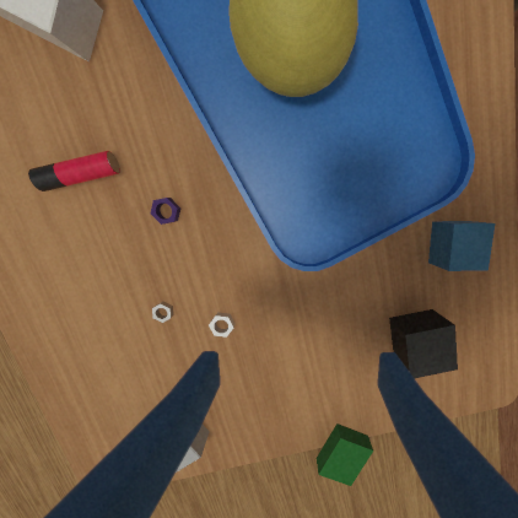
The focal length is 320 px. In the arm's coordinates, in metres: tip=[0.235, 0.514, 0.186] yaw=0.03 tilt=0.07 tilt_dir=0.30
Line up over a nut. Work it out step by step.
Nut: pixel (217, 329)
Going straight down, the gripper lands at: (290, 286)
Gap right in the image ≈ -0.056 m
Gap up in the image ≈ -0.032 m
Image right, in the arm's axes = (cos(yaw), sin(yaw)) = (cos(0.03), sin(0.03)) = (1.000, 0.030)
Image up, in the arm's axes = (-sin(yaw), cos(yaw)) = (-0.030, 1.000)
Move = gap right · image right + gap up · image up = -0.056 · (1.000, 0.030) + (-0.032) · (-0.030, 1.000) = (-0.055, -0.034) m
Target = tip + move = (0.235, 0.514) + (-0.055, -0.034) = (0.180, 0.480) m
Distance to move = √((-0.055)² + (-0.034)²) = 0.065 m
Lined up already (within 0.02 m)? 0.065 ≥ 0.02, so no
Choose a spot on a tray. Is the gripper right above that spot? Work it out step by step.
Tray: pixel (333, 138)
Going straight down, the gripper lands at: (290, 286)
Gap right in the image ≈ 0.028 m
Gap up in the image ≈ 0.103 m
Image right, in the arm's axes = (cos(yaw), sin(yaw)) = (cos(0.03), sin(0.03)) = (1.000, 0.030)
Image up, in the arm's axes = (-sin(yaw), cos(yaw)) = (-0.030, 1.000)
Move = gap right · image right + gap up · image up = 0.028 · (1.000, 0.030) + 0.103 · (-0.030, 1.000) = (0.025, 0.104) m
Target = tip + move = (0.235, 0.514) + (0.025, 0.104) = (0.260, 0.618) m
Distance to move = √(0.025² + 0.104²) = 0.107 m
Lined up (within 0.02 m)? 0.107 ≥ 0.02, so no
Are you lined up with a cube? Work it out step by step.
Cube: pixel (425, 343)
Going straight down, the gripper lands at: (290, 286)
Gap right in the image ≈ 0.094 m
Gap up in the image ≈ -0.033 m
Image right, in the arm's axes = (cos(yaw), sin(yaw)) = (cos(0.03), sin(0.03)) = (1.000, 0.030)
Image up, in the arm's axes = (-sin(yaw), cos(yaw)) = (-0.030, 1.000)
Move = gap right · image right + gap up · image up = 0.094 · (1.000, 0.030) + (-0.033) · (-0.030, 1.000) = (0.095, -0.030) m
Target = tip + move = (0.235, 0.514) + (0.095, -0.030) = (0.330, 0.484) m
Distance to move = √(0.095² + (-0.030)²) = 0.100 m
Lined up (within 0.02 m)? 0.100 ≥ 0.02, so no
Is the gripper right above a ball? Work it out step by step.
Ball: pixel (293, 41)
Going straight down, the gripper lands at: (290, 286)
Gap right in the image ≈ 0.000 m
Gap up in the image ≈ 0.132 m
Image right, in the arm's axes = (cos(yaw), sin(yaw)) = (cos(0.03), sin(0.03)) = (1.000, 0.030)
Image up, in the arm's axes = (-sin(yaw), cos(yaw)) = (-0.030, 1.000)
Move = gap right · image right + gap up · image up = 0.000 · (1.000, 0.030) + 0.132 · (-0.030, 1.000) = (-0.004, 0.132) m
Target = tip + move = (0.235, 0.514) + (-0.004, 0.132) = (0.231, 0.646) m
Distance to move = √((-0.004)² + 0.132²) = 0.132 m
Lined up (within 0.02 m)? 0.132 ≥ 0.02, so no
